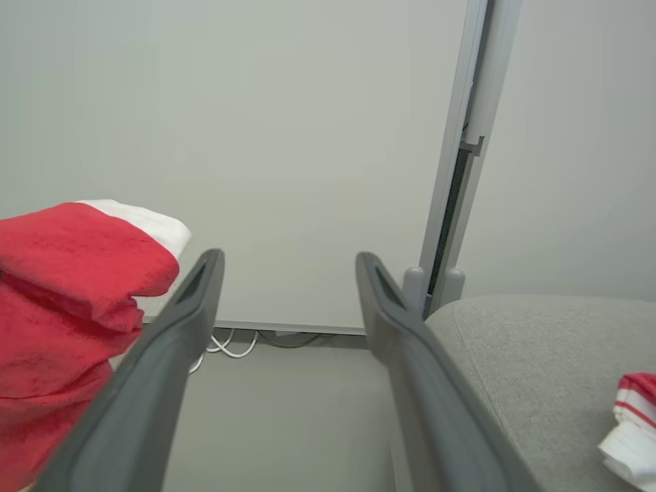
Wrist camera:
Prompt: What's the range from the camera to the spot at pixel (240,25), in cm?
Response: 51.2 cm

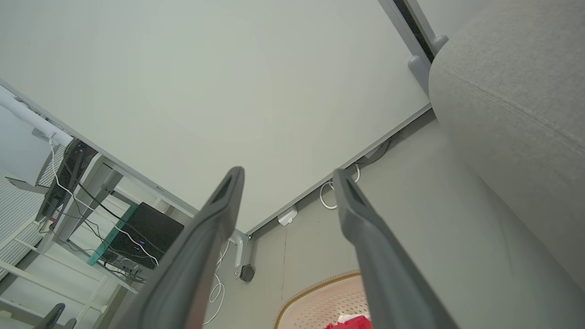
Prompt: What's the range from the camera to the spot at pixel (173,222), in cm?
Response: 226.1 cm

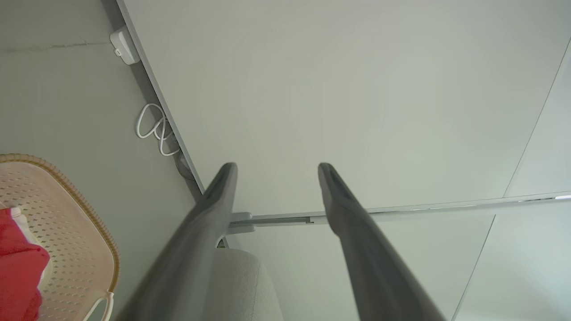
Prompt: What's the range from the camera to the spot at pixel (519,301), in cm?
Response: 111.6 cm

